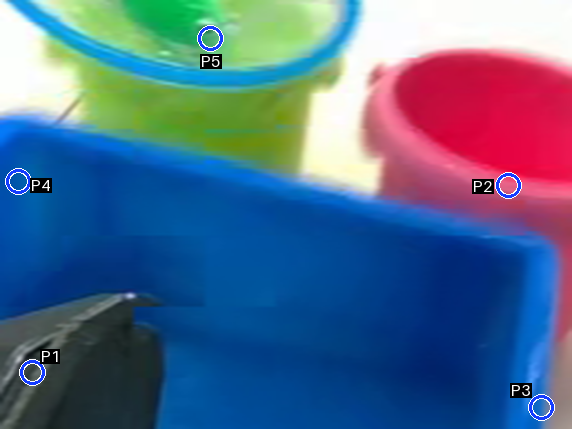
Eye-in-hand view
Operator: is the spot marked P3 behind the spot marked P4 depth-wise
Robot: No.
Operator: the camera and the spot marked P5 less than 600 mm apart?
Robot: Yes.
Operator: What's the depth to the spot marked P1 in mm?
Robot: Approximately 72 mm.
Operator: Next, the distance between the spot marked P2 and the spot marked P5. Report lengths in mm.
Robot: Approximately 102 mm.
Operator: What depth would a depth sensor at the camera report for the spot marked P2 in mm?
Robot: Approximately 270 mm.
